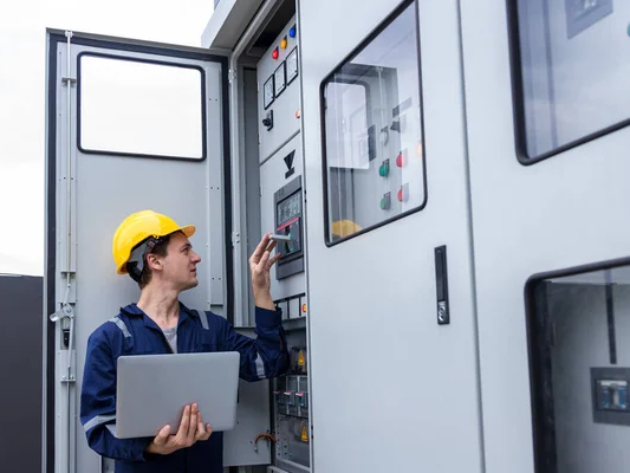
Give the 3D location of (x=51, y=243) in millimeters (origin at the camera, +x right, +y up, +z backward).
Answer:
(-1032, -25, -2999)

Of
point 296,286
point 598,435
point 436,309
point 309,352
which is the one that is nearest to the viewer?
point 598,435

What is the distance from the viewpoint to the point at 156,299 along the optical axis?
2943mm

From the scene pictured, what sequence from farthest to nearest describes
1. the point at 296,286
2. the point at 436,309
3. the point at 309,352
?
1. the point at 296,286
2. the point at 309,352
3. the point at 436,309

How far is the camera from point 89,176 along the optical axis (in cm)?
310

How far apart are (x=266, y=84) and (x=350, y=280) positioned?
4.71 ft

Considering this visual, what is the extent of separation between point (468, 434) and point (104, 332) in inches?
66.9

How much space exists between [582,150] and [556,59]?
8.3 inches

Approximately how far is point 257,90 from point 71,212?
949mm

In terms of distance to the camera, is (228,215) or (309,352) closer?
(309,352)

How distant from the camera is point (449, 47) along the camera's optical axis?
5.12ft

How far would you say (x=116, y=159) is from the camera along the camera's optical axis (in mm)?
3142

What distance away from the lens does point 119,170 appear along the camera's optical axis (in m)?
3.15

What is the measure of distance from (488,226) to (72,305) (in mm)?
2041

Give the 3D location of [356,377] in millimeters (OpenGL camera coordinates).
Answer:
(105, -357, -1954)

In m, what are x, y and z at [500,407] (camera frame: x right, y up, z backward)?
(0.33, -0.31, -1.39)

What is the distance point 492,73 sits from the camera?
1.43 metres

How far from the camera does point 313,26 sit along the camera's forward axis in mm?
2252

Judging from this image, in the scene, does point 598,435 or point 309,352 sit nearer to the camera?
point 598,435

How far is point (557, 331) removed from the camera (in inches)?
51.9

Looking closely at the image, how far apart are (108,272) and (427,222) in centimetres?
180

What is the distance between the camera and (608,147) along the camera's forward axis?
1.16 metres

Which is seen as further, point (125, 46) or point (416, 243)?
point (125, 46)
